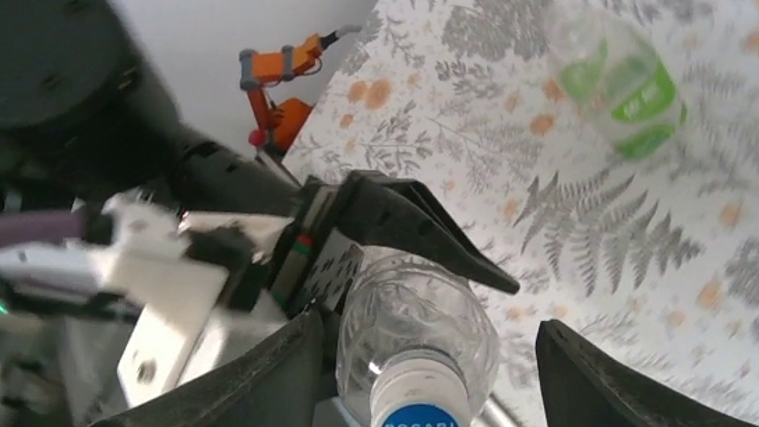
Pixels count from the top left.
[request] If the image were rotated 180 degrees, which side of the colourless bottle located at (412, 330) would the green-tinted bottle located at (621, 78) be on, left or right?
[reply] left
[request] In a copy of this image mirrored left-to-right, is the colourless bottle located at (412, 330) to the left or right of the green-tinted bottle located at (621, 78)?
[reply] right
